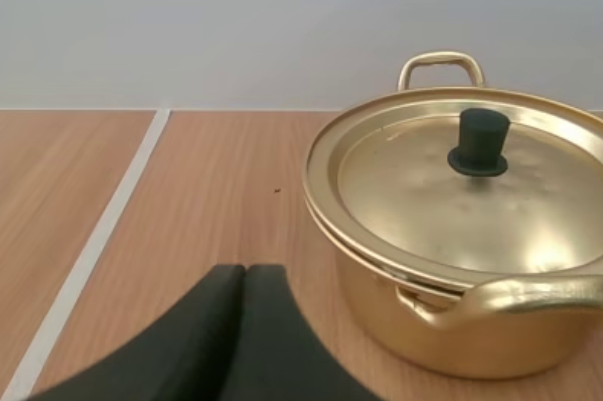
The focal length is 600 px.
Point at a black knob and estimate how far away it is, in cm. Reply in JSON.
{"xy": [480, 142], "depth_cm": 26.8}
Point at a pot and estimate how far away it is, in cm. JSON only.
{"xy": [492, 226], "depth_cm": 24.6}
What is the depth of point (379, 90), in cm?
49.1
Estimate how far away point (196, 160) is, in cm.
43.3
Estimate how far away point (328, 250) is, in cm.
34.6
